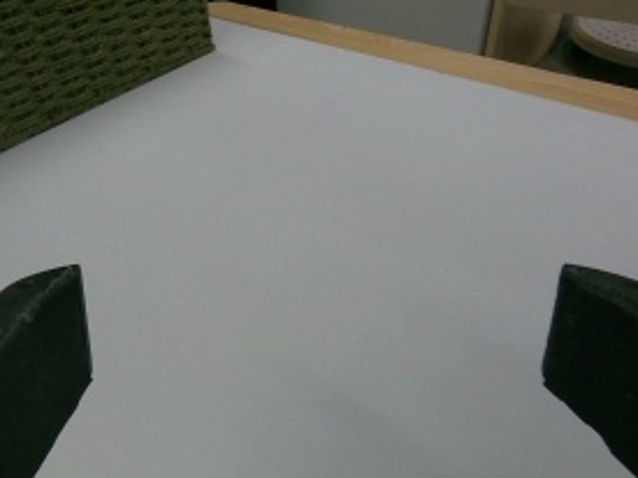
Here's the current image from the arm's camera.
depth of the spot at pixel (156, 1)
Around 44.1 centimetres.

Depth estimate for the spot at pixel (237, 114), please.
Around 41.1 centimetres.

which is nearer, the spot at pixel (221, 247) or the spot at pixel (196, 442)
The spot at pixel (196, 442).

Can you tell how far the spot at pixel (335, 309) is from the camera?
Around 25.7 centimetres.

